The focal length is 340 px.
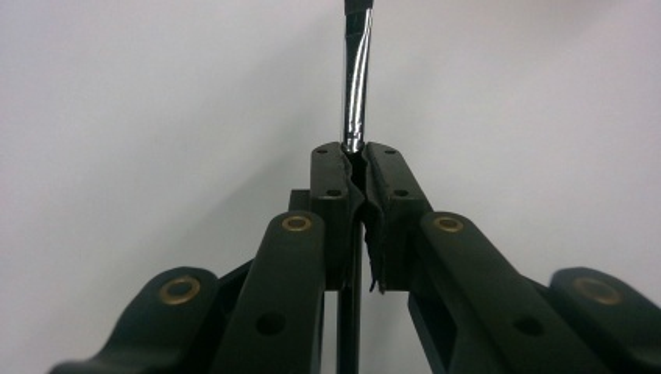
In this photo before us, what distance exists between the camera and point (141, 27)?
0.502 feet

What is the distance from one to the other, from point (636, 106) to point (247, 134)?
176 millimetres

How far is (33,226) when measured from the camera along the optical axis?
0.136 meters

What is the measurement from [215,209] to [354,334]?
0.244ft

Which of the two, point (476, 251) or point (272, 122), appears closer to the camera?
point (476, 251)

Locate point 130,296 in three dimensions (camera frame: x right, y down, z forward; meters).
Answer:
(-0.079, 0.044, 0.133)

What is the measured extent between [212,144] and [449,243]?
0.110 m

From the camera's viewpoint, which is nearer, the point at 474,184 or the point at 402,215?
the point at 402,215

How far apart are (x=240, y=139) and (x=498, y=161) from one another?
0.367 feet

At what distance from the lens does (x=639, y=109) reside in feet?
0.500

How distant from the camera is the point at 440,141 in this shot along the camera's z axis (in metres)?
0.147

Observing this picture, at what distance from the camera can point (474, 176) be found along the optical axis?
14.5cm

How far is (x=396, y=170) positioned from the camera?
0.096 m

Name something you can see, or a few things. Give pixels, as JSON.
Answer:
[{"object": "shiny metal shaft", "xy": [357, 86]}]

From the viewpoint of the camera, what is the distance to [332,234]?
85mm

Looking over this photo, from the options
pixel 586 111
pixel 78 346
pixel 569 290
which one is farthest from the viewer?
pixel 586 111

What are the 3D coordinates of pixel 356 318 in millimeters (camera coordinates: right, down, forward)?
(9, 41, 105)

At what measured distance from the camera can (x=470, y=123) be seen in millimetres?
149
